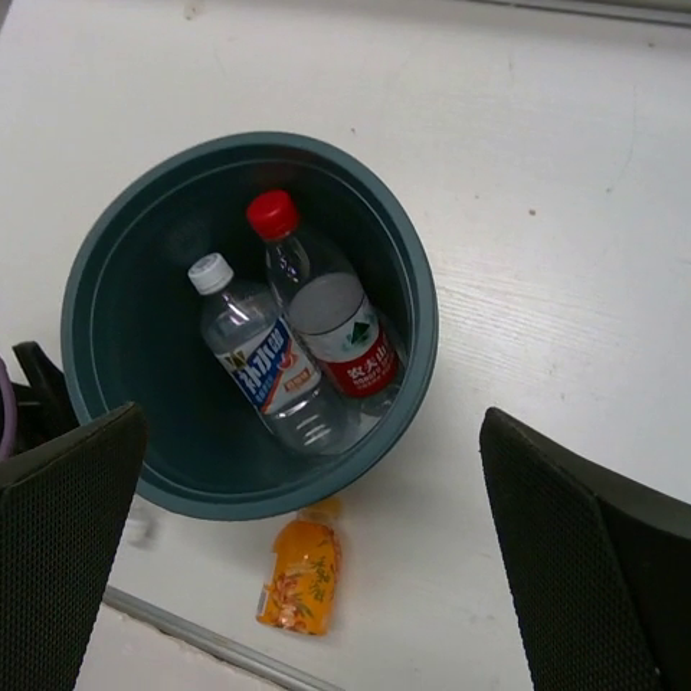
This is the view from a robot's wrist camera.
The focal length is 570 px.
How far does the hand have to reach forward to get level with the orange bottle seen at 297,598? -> 6 cm
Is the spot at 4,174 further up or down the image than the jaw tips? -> up
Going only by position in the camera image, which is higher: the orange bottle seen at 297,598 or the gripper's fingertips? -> the gripper's fingertips
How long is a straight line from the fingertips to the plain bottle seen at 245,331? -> 29 cm
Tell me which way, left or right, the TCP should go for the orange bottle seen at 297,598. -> left
